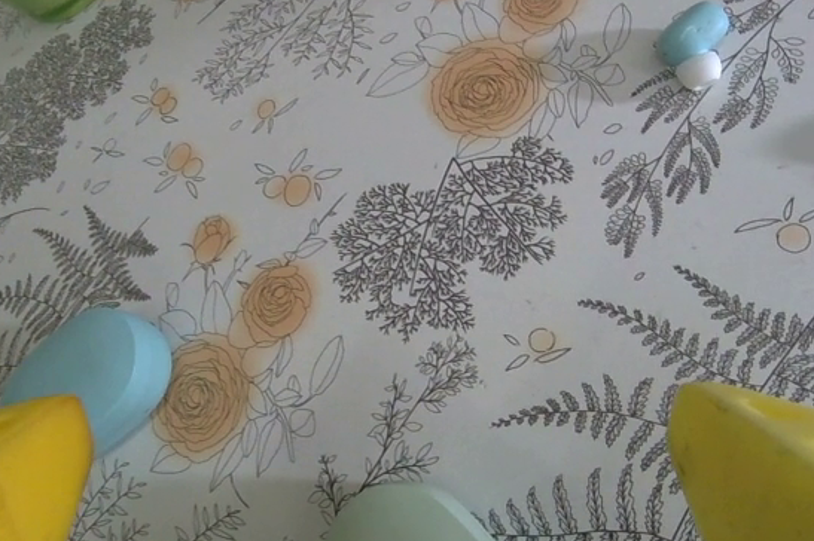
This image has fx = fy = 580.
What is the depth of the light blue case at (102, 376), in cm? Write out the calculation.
Physical size ≈ 4.7 cm
Edges: (38, 343), (157, 406)
Size in pixels = √((157 − 38)² + (406 − 343)²) = 135 px
Distance from the camera = focal length × physical size / size in pixels = 580 × 4.7 / 135 = 20.2 cm
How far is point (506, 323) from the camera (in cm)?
17.5
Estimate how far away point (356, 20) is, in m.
0.24
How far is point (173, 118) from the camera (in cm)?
25.6
